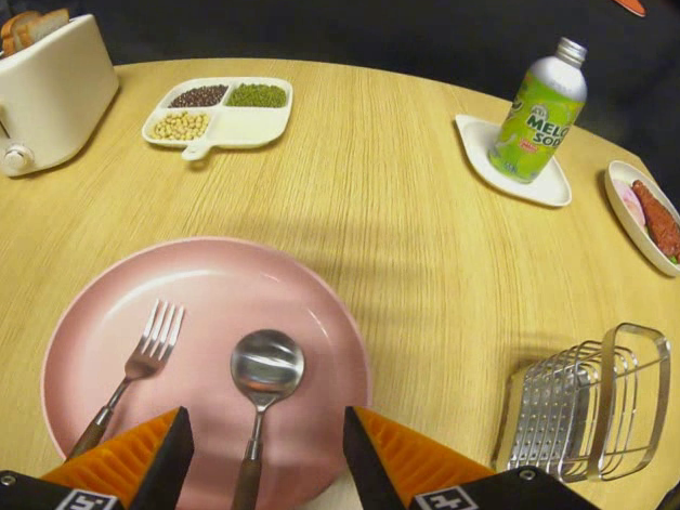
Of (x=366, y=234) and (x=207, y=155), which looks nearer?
(x=366, y=234)

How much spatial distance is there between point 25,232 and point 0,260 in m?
0.043

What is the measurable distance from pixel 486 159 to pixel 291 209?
235 mm

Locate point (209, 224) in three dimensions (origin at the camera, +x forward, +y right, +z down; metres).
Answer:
(0.278, -0.106, -0.030)

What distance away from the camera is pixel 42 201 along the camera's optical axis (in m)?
0.269

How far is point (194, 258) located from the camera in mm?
238

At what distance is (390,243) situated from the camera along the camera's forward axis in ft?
0.941

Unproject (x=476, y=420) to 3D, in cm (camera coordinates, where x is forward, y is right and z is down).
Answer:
(21.0, 10.2, 12.8)

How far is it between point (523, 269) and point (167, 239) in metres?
0.307

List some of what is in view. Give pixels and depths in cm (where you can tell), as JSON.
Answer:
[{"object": "wire cutlery holder", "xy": [590, 402]}, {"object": "green soda bottle", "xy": [540, 116], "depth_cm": 27.0}, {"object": "cream toaster", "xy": [35, 93], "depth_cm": 20.9}, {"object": "pink plate", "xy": [205, 286], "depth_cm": 23.6}, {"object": "metal fork", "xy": [138, 368], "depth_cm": 19.1}, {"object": "metal spoon", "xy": [260, 409], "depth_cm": 19.2}]

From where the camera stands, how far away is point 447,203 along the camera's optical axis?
0.322 m

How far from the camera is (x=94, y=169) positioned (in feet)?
0.992

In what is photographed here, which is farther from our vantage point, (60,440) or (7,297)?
(7,297)

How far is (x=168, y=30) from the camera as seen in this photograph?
0.522 metres

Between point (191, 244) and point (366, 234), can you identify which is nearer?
point (191, 244)

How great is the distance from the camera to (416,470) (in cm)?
9.0

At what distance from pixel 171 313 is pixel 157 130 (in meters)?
0.244

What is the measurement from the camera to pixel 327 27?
1.625 ft
